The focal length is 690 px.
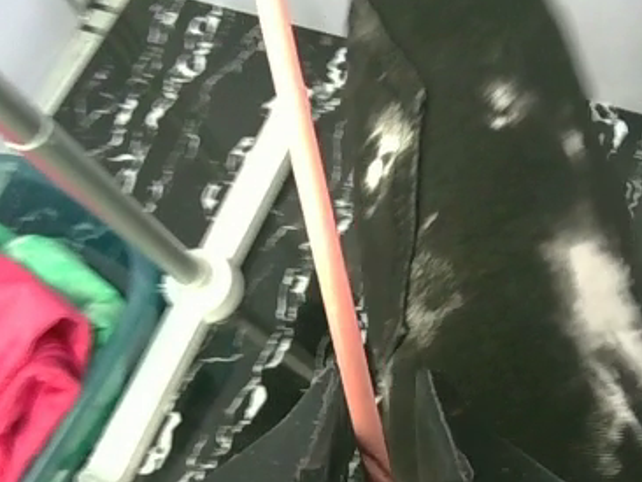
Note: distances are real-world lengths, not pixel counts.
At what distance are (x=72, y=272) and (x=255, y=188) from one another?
0.530 feet

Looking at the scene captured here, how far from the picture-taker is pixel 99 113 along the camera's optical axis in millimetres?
713

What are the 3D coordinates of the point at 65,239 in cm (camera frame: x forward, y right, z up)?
(65.5, -23.2, 0.0)

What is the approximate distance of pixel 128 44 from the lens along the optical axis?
742 millimetres

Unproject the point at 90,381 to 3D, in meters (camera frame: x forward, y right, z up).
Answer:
(0.497, -0.162, -0.100)

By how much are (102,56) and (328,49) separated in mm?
245

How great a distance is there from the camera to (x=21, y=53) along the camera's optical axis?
2.572ft

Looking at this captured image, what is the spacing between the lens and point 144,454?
547mm

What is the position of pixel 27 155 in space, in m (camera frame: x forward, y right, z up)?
(0.367, -0.148, 0.043)

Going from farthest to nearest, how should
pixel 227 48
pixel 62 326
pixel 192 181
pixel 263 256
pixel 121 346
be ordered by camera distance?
pixel 227 48 > pixel 192 181 > pixel 263 256 > pixel 121 346 > pixel 62 326

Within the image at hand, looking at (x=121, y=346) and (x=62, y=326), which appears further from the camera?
(x=121, y=346)

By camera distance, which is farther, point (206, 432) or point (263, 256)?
point (263, 256)

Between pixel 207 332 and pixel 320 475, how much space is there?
502 mm

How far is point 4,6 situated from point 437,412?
0.775 meters

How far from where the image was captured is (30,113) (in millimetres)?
353

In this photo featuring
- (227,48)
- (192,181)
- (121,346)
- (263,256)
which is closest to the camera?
(121,346)

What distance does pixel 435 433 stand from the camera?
100mm

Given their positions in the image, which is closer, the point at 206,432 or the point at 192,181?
the point at 206,432

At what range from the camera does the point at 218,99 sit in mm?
679

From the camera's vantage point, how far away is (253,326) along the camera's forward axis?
0.567m

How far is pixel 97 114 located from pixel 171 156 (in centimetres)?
10.5

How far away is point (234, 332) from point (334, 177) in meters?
0.157

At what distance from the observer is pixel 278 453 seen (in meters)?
0.093
